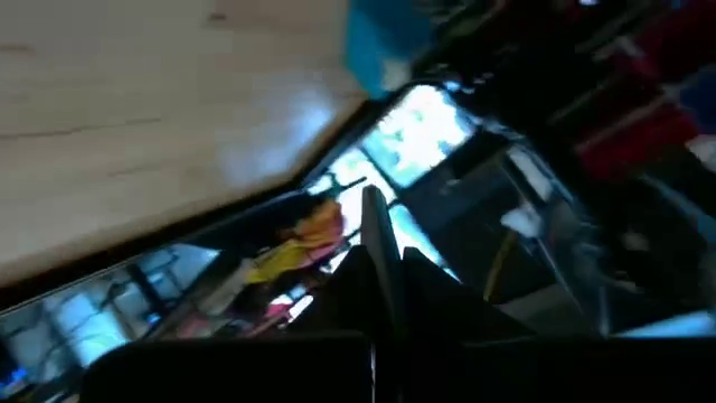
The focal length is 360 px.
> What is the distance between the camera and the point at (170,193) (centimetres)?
Approx. 40.4 centimetres
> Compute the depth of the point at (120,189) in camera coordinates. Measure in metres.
Approx. 0.329 metres
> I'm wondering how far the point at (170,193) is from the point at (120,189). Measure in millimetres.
Approx. 75 millimetres
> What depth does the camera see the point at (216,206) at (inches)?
Approx. 21.5 inches
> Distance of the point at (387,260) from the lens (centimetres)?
Approx. 9.2 centimetres
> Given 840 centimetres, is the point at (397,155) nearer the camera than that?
Yes
